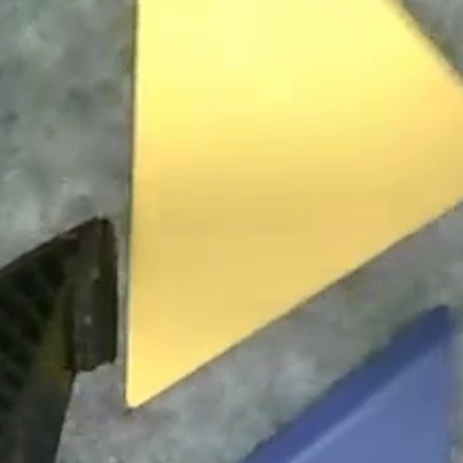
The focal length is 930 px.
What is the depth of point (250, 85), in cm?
11.7
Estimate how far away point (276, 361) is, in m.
0.151
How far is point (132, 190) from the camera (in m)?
0.128
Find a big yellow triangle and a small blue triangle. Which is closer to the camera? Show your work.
Big yellow triangle: pixel (262, 83), depth ≈ 11.7 cm
Small blue triangle: pixel (344, 461), depth ≈ 15.2 cm
Comparison: 11.7 < 15.2
Closer to the camera: big yellow triangle
